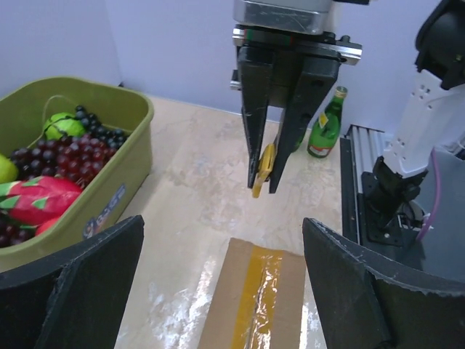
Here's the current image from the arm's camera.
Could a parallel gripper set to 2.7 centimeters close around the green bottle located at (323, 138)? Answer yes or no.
No
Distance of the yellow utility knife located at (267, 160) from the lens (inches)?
8.7 inches
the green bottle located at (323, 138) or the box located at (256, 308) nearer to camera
The box
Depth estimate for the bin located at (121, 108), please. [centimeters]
61.0 centimeters
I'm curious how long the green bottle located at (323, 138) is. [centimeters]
18.3 centimeters
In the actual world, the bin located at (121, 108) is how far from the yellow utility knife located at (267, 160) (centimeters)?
49.4 centimeters
